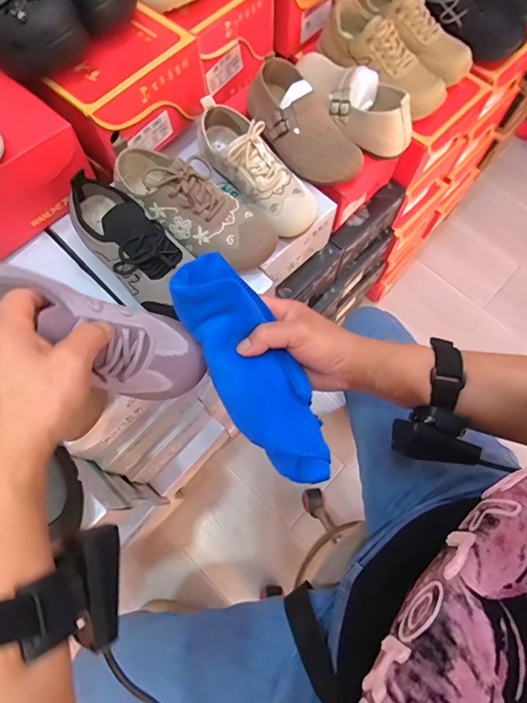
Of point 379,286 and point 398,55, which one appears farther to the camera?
point 379,286

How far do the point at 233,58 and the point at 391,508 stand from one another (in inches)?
27.80

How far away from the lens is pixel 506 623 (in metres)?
0.200

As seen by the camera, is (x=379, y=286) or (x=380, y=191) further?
(x=379, y=286)

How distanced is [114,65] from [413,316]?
94.1 cm

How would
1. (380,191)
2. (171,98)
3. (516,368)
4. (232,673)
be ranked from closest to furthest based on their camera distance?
1. (516,368)
2. (232,673)
3. (171,98)
4. (380,191)

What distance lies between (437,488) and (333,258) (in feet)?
1.338

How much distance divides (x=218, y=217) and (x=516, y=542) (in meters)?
0.428

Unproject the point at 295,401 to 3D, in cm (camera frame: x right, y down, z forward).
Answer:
(2.8, 4.3, 35.1)

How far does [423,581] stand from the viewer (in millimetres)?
261

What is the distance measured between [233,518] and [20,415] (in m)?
0.801

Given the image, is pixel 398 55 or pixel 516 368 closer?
pixel 516 368

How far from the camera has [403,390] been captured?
0.351 m

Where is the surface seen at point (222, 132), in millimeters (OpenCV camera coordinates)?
(-63, -337, 623)

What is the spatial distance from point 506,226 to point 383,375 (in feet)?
3.813

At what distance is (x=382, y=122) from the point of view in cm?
60.1

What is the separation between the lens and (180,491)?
951 mm

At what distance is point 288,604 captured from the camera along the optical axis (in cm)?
46.9

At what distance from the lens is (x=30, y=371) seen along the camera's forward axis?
243 mm

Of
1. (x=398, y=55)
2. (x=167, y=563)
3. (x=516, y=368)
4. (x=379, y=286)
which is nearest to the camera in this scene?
(x=516, y=368)

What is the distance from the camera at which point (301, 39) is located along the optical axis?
0.724 meters

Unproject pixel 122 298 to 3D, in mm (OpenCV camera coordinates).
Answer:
(-180, -68, 516)

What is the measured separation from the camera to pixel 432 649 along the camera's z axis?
212mm
